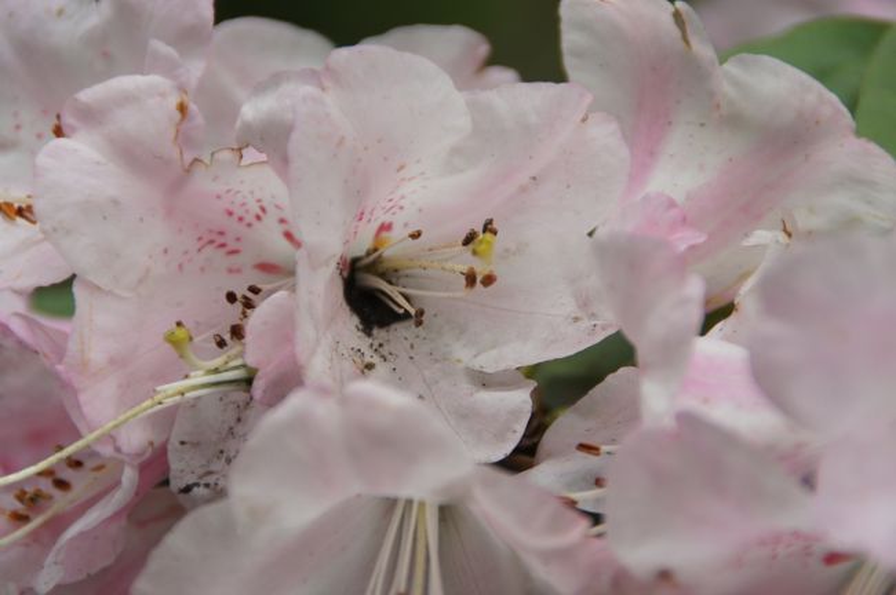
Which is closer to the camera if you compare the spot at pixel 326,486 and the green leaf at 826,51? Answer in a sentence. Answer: Of the spot at pixel 326,486 and the green leaf at 826,51, the shallower in depth is the spot at pixel 326,486.
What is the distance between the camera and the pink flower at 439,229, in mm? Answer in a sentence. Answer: The image puts the pink flower at 439,229 at a depth of 337 millimetres.
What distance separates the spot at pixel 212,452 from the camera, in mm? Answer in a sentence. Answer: From where the picture was taken, the spot at pixel 212,452 is about 318 millimetres away.
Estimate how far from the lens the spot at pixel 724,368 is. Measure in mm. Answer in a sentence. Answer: The camera is separated from the spot at pixel 724,368 by 291 millimetres.
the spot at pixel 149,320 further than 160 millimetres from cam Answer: yep
